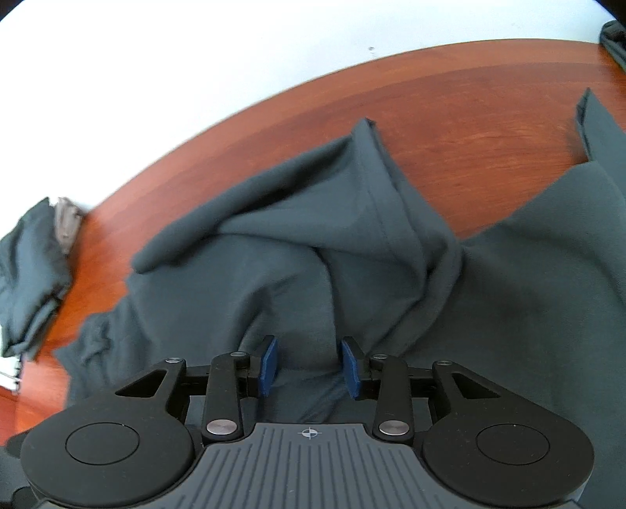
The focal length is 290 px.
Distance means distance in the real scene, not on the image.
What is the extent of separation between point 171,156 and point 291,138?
269mm

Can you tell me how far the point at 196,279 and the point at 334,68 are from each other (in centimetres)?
37.2

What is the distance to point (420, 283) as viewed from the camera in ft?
0.45

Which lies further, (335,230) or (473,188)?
(473,188)

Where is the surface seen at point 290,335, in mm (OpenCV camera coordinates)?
(-12, 30, 143)

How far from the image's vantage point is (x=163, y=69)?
1.037ft

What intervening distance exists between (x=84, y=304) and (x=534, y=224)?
559mm

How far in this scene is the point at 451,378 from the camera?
0.08 meters

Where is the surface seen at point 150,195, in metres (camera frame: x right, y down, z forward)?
(-0.265, -0.130, 0.403)

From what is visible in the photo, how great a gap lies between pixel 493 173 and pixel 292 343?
7.82 inches

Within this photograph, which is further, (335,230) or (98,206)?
(98,206)

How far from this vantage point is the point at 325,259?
0.16 meters

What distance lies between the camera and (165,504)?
3.3 centimetres

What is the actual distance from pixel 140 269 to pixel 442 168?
9.82 inches

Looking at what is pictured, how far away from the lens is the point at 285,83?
37.2 cm

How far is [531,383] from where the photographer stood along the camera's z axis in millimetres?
118

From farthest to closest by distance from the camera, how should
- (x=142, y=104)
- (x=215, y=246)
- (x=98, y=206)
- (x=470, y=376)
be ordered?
(x=98, y=206), (x=142, y=104), (x=215, y=246), (x=470, y=376)

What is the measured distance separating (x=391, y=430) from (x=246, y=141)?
0.37m

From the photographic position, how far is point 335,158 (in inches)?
7.75

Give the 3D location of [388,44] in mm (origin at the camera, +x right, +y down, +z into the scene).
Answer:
(108, -336, 313)

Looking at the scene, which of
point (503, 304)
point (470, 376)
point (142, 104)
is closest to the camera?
point (470, 376)

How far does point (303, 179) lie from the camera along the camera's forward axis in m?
0.19

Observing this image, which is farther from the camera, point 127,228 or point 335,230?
point 127,228
